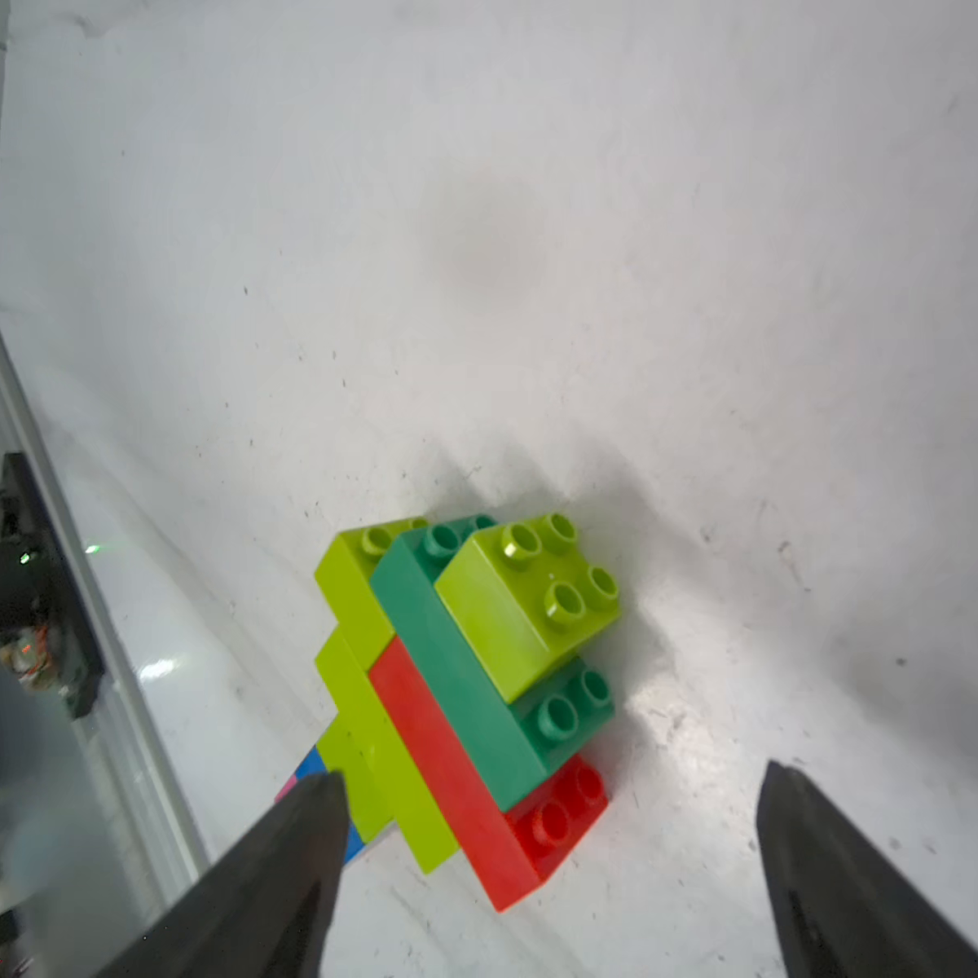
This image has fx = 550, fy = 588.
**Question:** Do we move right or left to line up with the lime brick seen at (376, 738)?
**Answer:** Looks like left.

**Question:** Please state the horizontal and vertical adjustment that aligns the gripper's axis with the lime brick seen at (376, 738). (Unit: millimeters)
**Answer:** Move 48 mm left and 36 mm down.

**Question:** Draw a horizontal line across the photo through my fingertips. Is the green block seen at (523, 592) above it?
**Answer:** Yes.

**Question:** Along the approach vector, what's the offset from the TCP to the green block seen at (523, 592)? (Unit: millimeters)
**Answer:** Roughly 36 mm ahead of the tips.

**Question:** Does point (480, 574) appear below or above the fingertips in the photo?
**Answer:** In the photo, point (480, 574) is above the fingertips.

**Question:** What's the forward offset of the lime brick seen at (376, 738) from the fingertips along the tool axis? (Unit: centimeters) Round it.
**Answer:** Estimated 4 cm.

